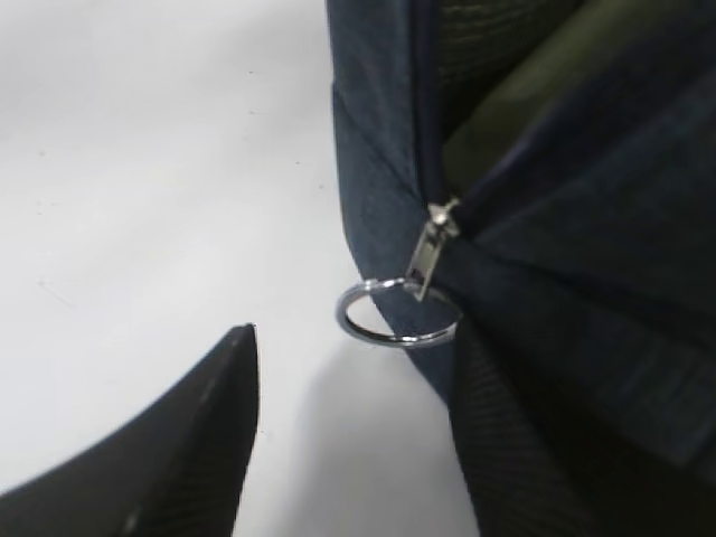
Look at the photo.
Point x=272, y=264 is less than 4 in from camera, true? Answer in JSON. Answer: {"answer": false}
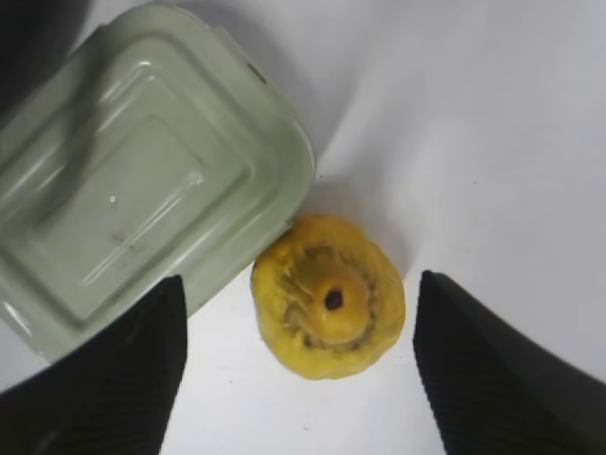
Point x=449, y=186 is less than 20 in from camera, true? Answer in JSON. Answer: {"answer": true}
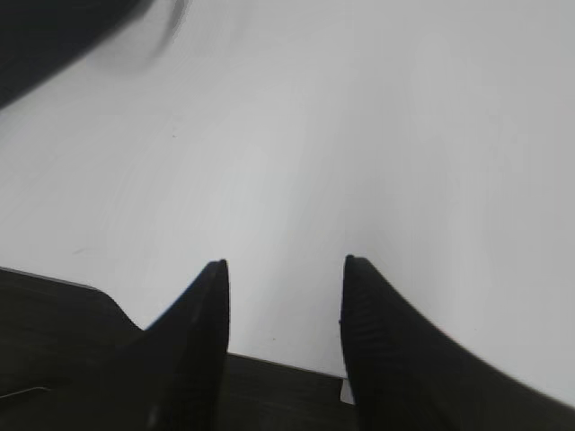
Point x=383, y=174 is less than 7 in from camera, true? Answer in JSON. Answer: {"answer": false}
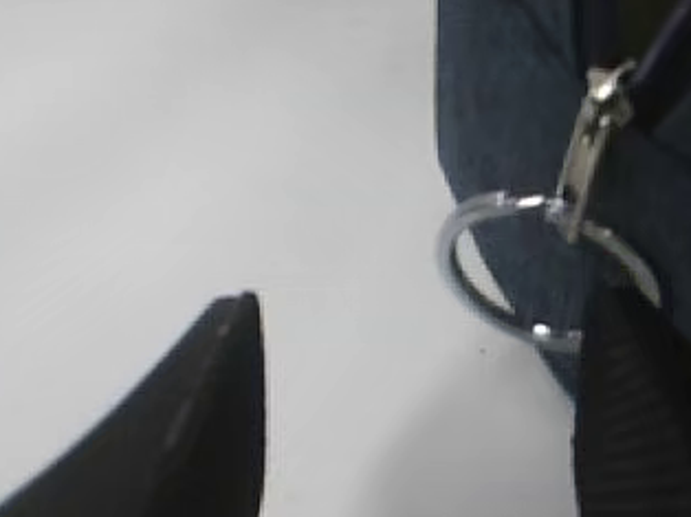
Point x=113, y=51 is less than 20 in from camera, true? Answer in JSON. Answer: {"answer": true}
